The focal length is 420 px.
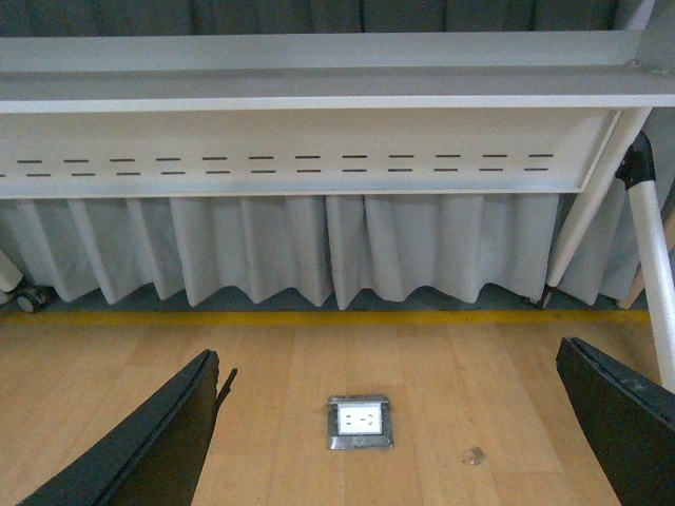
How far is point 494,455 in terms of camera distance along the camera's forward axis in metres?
0.716

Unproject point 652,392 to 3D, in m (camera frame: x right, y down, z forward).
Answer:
(0.058, 0.025, 0.077)

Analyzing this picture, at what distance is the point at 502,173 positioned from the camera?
2.672ft

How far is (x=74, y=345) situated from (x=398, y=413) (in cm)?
75.0

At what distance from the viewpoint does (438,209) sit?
910 millimetres

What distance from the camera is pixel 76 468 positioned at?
65mm

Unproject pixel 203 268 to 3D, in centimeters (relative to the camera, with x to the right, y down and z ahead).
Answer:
(-30.9, 2.3, 96.0)

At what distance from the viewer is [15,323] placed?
1.030m

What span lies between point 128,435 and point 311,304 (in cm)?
100.4

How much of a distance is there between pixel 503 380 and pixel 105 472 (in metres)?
0.904

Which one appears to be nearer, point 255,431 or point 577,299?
point 255,431

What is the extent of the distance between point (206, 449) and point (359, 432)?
71.5 centimetres

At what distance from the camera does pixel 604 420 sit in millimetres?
84

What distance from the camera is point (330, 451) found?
2.363 ft

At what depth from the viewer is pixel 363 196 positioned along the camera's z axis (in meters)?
0.869

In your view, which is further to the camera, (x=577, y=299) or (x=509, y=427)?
(x=577, y=299)
